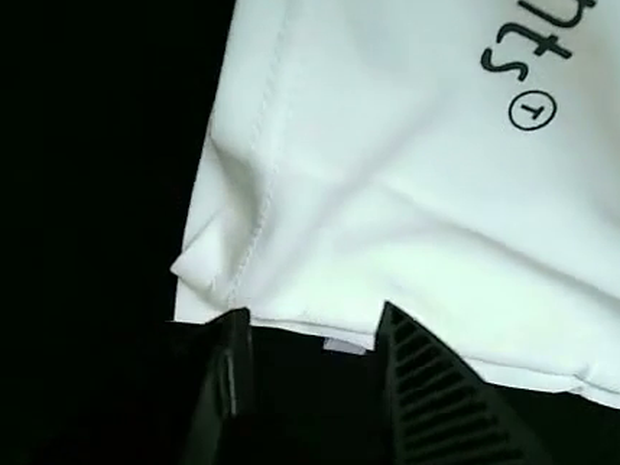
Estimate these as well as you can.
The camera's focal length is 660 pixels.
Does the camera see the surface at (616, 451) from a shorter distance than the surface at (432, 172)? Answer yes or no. no
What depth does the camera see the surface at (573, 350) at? 228 mm
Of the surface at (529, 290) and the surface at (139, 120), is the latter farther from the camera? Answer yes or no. no
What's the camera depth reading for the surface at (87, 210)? 199 mm
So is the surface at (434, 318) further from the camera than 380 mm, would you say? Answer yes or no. no
